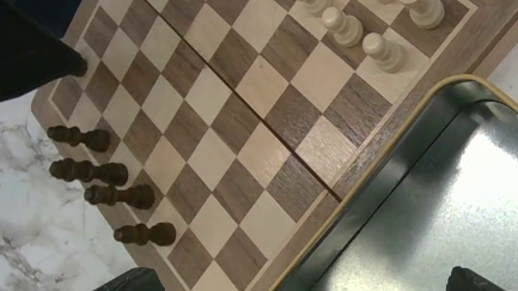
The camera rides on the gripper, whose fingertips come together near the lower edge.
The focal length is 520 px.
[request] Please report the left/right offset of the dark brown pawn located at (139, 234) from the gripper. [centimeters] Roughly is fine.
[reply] Left 11 cm.
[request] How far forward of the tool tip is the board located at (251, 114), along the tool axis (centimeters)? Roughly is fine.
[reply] 17 cm.
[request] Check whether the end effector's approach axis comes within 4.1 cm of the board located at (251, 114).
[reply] No.
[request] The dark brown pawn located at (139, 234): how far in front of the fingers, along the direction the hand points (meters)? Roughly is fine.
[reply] 0.12 m.
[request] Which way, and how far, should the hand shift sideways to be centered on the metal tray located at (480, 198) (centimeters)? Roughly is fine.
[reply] Right 9 cm.
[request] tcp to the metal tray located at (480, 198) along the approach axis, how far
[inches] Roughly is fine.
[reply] 4 in.
